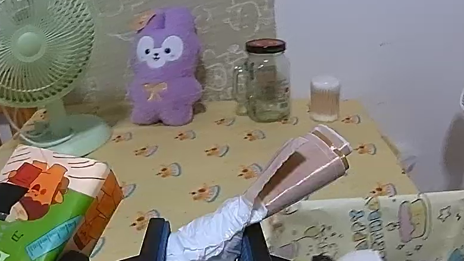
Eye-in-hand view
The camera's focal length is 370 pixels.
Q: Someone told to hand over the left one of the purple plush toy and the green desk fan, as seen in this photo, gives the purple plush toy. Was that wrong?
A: Yes.
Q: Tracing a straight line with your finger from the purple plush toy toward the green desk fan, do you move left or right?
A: Left.
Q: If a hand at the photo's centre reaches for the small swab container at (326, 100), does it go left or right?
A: Right.
